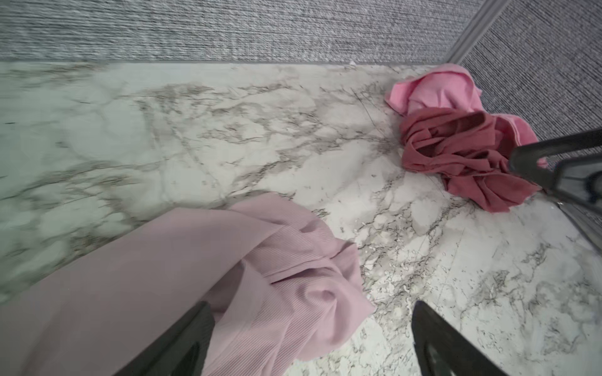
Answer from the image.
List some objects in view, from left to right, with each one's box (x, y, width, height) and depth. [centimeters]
- light pink cloth: [385, 64, 153, 81]; 37.2 cm
- bright pink cloth: [386, 64, 153, 148]; 36.6 cm

